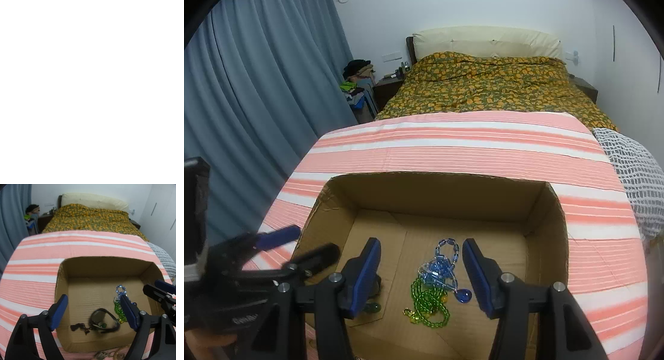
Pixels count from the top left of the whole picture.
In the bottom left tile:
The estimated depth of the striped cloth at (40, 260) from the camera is 269 mm.
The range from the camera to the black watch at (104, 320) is 175 mm.
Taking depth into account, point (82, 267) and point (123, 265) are 109 mm apart.
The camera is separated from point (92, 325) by 168 mm.
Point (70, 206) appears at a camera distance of 1191 mm.
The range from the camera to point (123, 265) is 208 mm.
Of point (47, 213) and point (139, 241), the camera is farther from point (47, 213).
